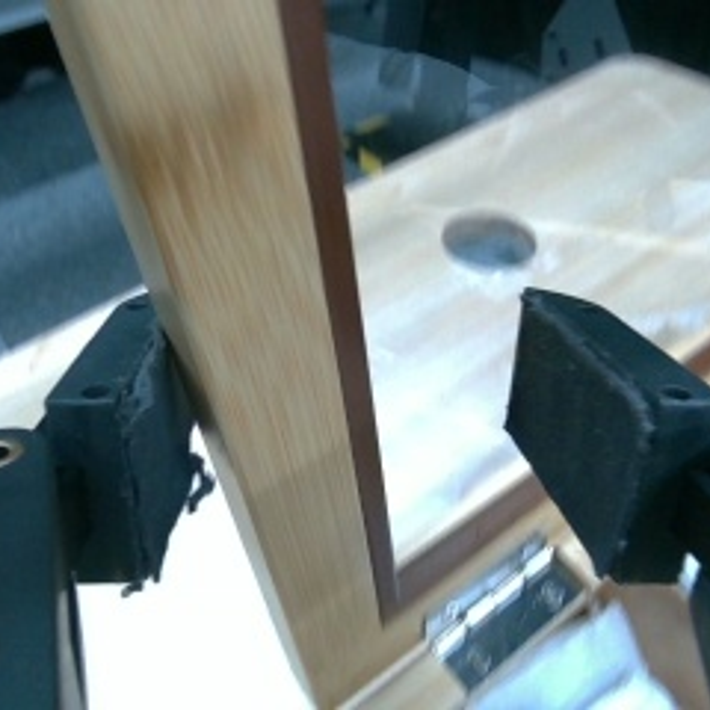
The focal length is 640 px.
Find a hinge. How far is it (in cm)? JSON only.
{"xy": [531, 590], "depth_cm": 14.8}
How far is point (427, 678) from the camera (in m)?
0.135
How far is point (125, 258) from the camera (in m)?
1.374
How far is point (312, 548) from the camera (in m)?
0.104
